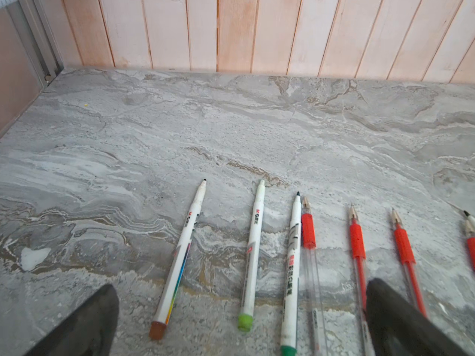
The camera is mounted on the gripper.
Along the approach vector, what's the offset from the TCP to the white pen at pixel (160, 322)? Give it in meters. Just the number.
0.038

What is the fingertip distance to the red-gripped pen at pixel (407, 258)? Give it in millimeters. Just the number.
187

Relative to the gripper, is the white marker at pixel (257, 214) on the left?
No

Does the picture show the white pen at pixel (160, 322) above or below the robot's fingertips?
Below

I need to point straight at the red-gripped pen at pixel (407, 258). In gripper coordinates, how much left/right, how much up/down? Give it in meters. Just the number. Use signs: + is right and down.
(0.140, 0.086)

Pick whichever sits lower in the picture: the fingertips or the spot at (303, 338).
The spot at (303, 338)

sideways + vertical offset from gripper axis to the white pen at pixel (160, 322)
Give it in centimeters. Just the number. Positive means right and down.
(-5.5, 8.4)

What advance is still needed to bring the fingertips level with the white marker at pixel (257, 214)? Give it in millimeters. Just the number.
119

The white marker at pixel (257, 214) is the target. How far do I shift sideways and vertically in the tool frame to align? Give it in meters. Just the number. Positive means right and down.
(0.014, 0.067)

